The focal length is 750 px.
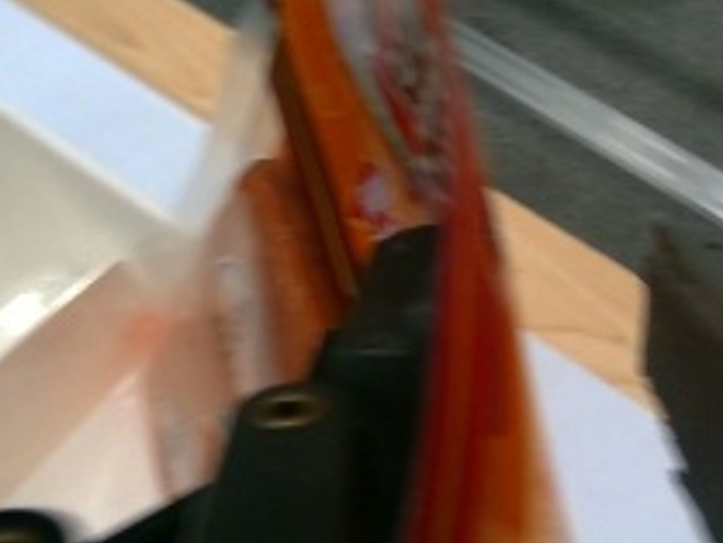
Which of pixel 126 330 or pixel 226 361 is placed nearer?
pixel 226 361

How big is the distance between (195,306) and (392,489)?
12.1 centimetres

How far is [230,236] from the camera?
161 millimetres

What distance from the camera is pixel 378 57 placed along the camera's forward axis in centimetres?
10.0

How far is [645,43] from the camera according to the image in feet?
4.09

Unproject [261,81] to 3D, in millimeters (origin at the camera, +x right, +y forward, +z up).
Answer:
(-19, 151, 38)

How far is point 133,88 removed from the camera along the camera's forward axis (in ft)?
1.23

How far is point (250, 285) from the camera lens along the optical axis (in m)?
0.15

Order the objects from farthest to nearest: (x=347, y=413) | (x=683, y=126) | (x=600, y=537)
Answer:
(x=683, y=126) → (x=600, y=537) → (x=347, y=413)

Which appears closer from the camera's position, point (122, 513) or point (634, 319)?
point (122, 513)

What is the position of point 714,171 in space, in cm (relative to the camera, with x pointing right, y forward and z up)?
(55.5, 111.2, 15.8)

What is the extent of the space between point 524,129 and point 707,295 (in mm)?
1137

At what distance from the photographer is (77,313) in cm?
25.6

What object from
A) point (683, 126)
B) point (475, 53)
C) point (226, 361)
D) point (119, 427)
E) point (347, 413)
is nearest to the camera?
point (347, 413)

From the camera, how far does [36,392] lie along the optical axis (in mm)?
261

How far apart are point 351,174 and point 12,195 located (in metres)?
0.19

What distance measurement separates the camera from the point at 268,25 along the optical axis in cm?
15.3

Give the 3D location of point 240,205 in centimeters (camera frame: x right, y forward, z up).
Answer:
(-2.4, 15.7, 1.3)

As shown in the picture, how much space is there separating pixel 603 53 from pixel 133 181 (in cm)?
108.0

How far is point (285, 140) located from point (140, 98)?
9.90 inches

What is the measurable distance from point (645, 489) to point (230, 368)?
0.585 feet

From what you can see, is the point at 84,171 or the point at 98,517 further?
the point at 98,517

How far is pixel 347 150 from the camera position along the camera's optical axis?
0.13 metres
